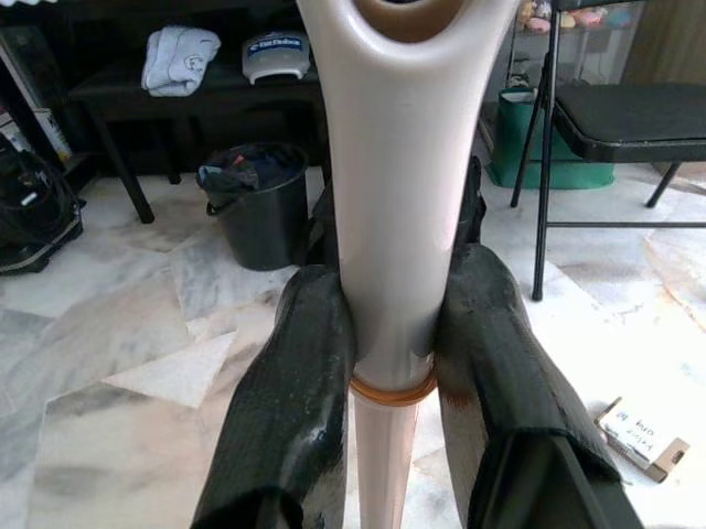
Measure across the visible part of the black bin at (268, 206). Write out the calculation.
Actual span: about 23.9 cm
Endpoints: (208, 208), (306, 206)
Span in pixels = sqrt((306 - 208)^2 + (208 - 206)^2) = 98 px
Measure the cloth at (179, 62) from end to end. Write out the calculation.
Actual span: about 14.4 cm
Endpoints: (146, 57), (206, 67)
Span in pixels = sqrt((206 - 146)^2 + (67 - 57)^2) = 61 px
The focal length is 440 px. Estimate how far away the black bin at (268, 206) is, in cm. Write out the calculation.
Distance from the camera = focal length * actual span / span in pixels = 440 * 23.9 / 98 = 107.3 cm
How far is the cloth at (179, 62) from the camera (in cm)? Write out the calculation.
Distance from the camera = focal length * actual span / span in pixels = 440 * 14.4 / 61 = 103.9 cm
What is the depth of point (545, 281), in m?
1.060
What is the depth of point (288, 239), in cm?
113.5
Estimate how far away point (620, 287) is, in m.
1.030
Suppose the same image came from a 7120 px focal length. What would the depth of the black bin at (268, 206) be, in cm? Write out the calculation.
Distance from the camera = focal length * actual span / span in pixels = 7120 * 23.9 / 98 = 1736.4 cm
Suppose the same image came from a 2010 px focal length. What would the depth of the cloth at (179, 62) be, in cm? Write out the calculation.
Distance from the camera = focal length * actual span / span in pixels = 2010 * 14.4 / 61 = 474.5 cm
